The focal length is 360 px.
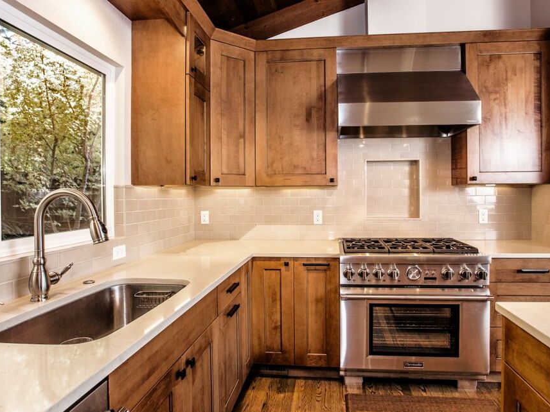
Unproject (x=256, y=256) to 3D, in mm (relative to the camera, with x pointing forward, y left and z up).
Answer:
(2520, 126, -352)

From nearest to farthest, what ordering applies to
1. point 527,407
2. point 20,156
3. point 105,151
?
point 527,407 < point 20,156 < point 105,151

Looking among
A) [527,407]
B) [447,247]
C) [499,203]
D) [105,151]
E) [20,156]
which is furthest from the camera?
[499,203]

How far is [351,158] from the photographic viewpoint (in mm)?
3053

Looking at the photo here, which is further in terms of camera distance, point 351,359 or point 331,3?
point 331,3

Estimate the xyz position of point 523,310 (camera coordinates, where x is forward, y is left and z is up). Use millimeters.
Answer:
(1168, -814, -344)

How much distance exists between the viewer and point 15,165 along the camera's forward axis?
1.52 metres

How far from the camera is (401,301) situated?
235 centimetres

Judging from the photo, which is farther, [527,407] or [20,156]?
[20,156]

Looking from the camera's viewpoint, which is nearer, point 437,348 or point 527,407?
point 527,407

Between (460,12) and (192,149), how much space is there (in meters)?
2.49

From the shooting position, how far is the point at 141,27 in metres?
2.22

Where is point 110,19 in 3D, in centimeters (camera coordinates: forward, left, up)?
(201, 91, 103)

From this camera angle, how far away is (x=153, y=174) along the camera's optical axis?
2.21m

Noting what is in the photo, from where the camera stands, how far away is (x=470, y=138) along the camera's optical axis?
8.76 feet

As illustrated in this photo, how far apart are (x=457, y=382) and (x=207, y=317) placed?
187cm

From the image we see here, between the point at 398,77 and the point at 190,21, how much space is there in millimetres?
1538

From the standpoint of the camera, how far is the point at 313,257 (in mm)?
2492

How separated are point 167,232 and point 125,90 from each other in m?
1.02

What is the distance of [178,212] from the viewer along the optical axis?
9.45 ft

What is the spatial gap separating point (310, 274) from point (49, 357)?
1.80 m

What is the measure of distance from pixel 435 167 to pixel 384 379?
1715mm

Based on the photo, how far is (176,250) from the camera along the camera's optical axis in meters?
2.61
